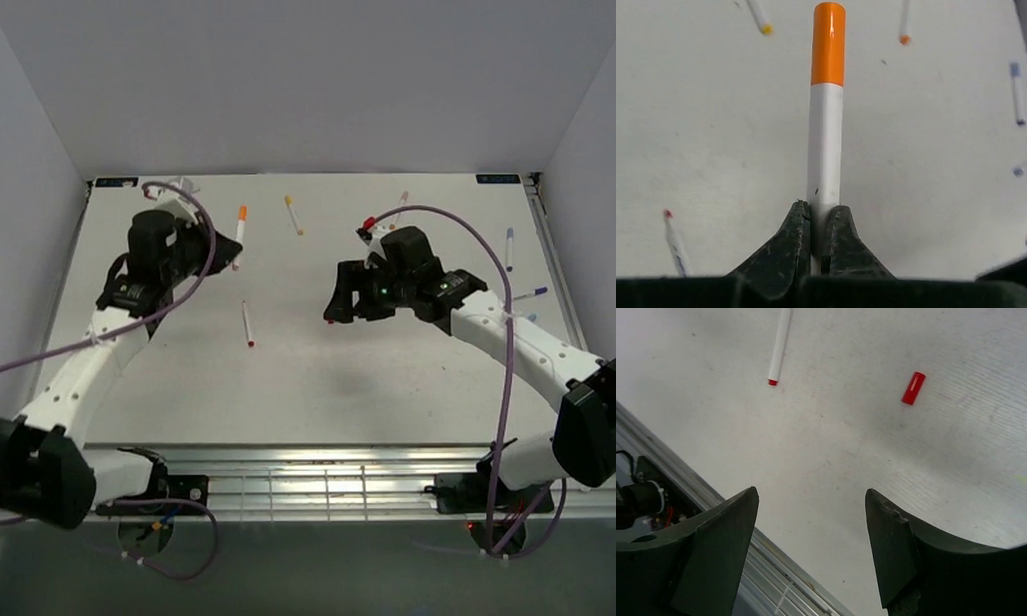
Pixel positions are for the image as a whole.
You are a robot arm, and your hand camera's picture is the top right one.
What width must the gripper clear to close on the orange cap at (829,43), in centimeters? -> 1.2 cm
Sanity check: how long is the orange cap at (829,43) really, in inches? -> 1.2 in
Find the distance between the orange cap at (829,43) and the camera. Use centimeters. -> 13.9 cm
